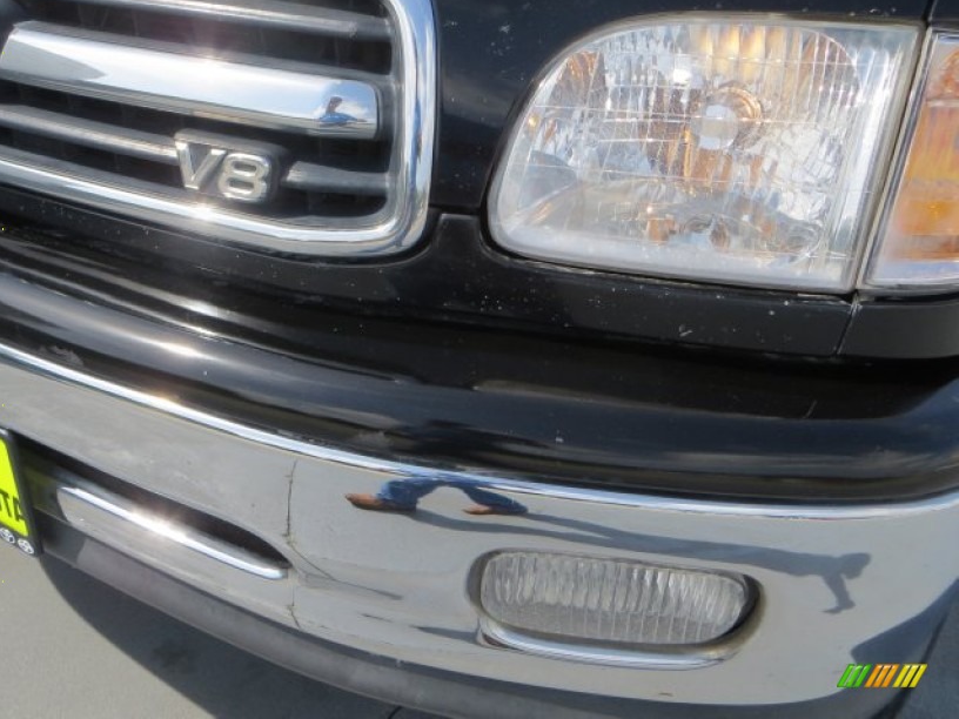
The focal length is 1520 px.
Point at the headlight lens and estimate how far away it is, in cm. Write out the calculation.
Position in the image: (706, 152)
Edge pixels: (494, 187), (902, 101)
Size in the image = √((902 - 494)² + (187 - 101)²) = 417 px
Real size ≈ 30.3 cm
Distance = focal length × real size / size in the image = 1520 × 30.3 / 417 = 110.4 cm
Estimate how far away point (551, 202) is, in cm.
113.8
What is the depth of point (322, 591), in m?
1.178
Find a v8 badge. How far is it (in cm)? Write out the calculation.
Position in the image: (226, 167)
Edge pixels: (176, 152), (276, 180)
Size in the image = √((276 - 176)² + (180 - 152)²) = 104 px
Real size ≈ 8.2 cm
Distance = focal length × real size / size in the image = 1520 × 8.2 / 104 = 119.8 cm
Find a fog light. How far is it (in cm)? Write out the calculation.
Position in the image: (610, 600)
Edge pixels: (480, 590), (745, 610)
Size in the image = √((745 - 480)² + (610 - 590)²) = 266 px
Real size ≈ 19.7 cm
Distance = focal length × real size / size in the image = 1520 × 19.7 / 266 = 112.6 cm
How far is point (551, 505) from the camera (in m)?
1.086
